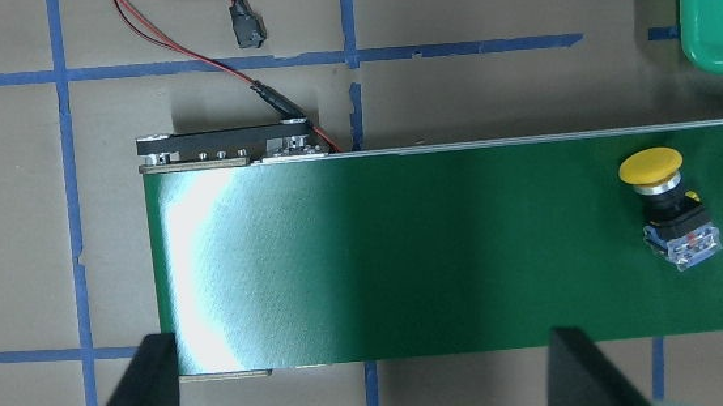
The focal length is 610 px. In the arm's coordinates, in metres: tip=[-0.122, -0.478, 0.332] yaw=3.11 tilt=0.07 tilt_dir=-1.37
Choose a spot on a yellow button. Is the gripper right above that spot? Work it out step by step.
Yellow button: pixel (651, 166)
Going straight down, the gripper lands at: (338, 191)
Error right in the picture ≈ 0.212 m
Error up in the picture ≈ 0.015 m
Picture right, in the arm's axes = (cos(yaw), sin(yaw)) = (cos(3.11), sin(3.11)) = (-1.000, 0.032)
Picture up, in the arm's axes = (-sin(yaw), cos(yaw)) = (-0.032, -1.000)
Move = error right × picture right + error up × picture up = 0.212 × (-1.000, 0.032) + 0.015 × (-0.032, -1.000) = (-0.212, -0.008) m
Target = tip + move = (-0.122, -0.478) + (-0.212, -0.008) = (-0.334, -0.486) m
Distance to move = √((-0.212)² + (-0.008)²) = 0.212 m
Lined up (within 0.02 m)? 0.212 ≥ 0.02, so no
